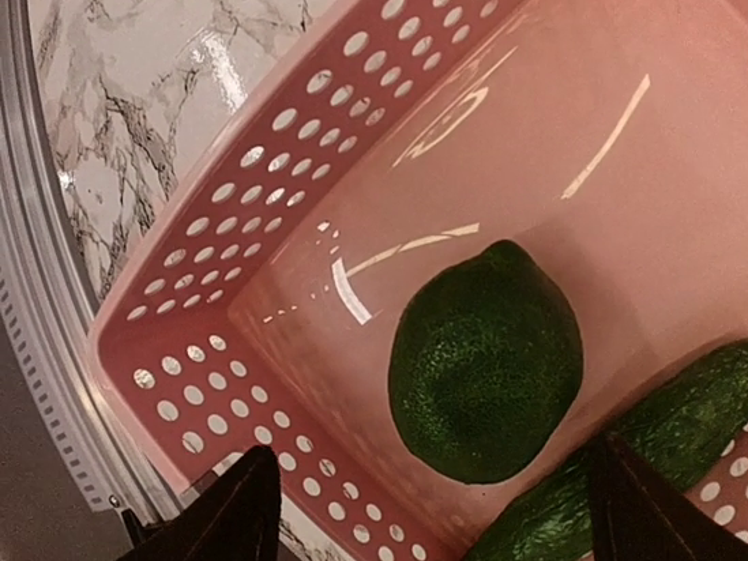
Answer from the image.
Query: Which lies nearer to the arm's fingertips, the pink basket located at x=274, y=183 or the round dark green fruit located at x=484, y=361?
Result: Nearer: the round dark green fruit
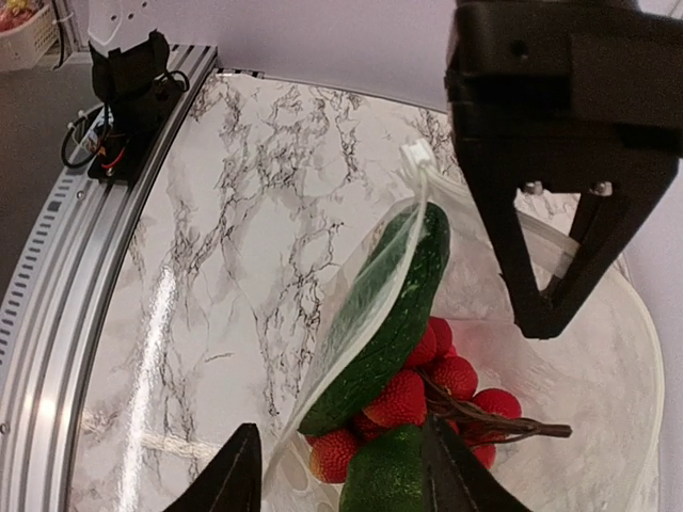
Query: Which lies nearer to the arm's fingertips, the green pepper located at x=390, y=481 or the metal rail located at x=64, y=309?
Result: Nearer: the green pepper
